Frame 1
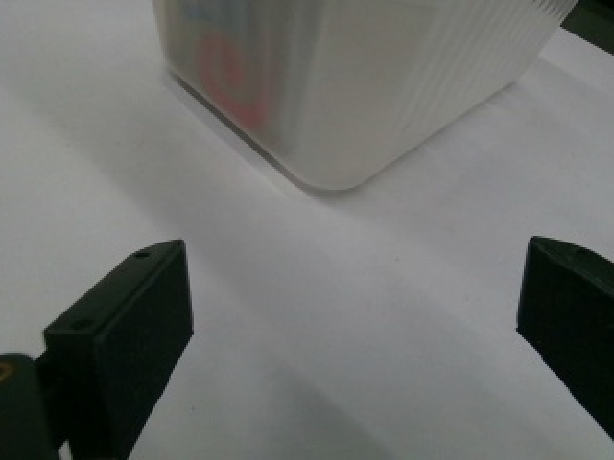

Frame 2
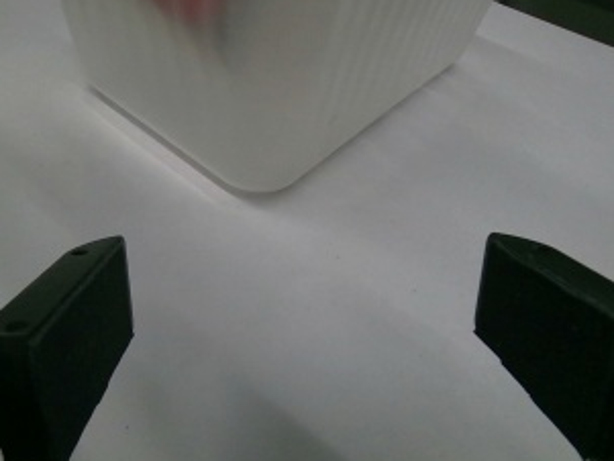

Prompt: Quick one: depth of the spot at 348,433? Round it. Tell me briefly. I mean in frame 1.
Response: It's roughly 13cm from the lens.

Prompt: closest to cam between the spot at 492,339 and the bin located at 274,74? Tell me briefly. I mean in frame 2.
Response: Pretty sure it's the spot at 492,339.

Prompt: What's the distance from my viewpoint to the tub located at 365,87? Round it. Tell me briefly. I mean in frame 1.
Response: It's roughly 14cm from the lens.

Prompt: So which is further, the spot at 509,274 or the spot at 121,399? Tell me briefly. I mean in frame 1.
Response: It would be the spot at 509,274.

